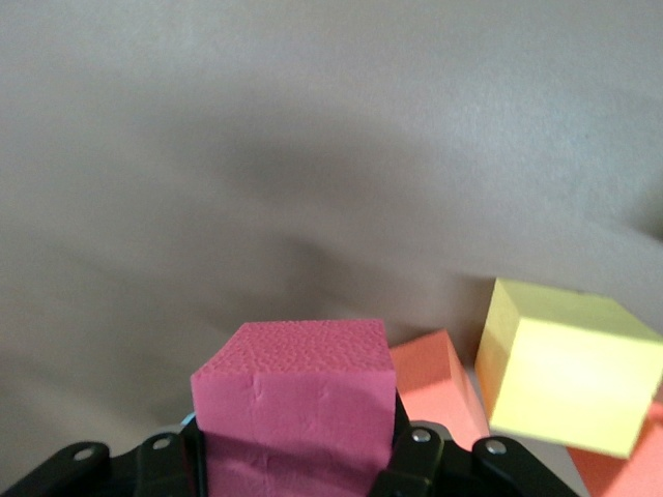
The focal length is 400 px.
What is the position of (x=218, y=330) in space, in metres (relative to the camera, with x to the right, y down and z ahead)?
(-0.080, 0.056, 0.277)

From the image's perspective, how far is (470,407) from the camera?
8.10 inches

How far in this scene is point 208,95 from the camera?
0.777 ft

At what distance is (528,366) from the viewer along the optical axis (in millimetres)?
182

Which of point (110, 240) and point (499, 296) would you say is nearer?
point (499, 296)

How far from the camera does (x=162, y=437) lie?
113 mm

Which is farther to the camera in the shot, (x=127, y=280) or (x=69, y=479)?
(x=127, y=280)

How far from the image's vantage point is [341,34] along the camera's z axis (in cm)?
21.4

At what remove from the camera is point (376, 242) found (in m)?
0.240

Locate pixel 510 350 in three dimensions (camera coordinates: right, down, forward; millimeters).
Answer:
(82, 47, 185)

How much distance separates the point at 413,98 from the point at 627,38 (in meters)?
0.102

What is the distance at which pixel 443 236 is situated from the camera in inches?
9.10

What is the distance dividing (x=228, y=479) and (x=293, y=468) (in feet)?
0.064

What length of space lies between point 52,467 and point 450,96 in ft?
0.723

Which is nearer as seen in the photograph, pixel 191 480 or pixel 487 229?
pixel 191 480

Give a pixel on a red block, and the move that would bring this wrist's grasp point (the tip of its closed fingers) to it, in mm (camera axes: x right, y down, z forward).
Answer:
(295,409), offset (0, -16, -53)

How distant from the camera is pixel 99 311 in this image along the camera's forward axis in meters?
0.293

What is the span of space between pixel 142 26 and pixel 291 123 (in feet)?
0.348
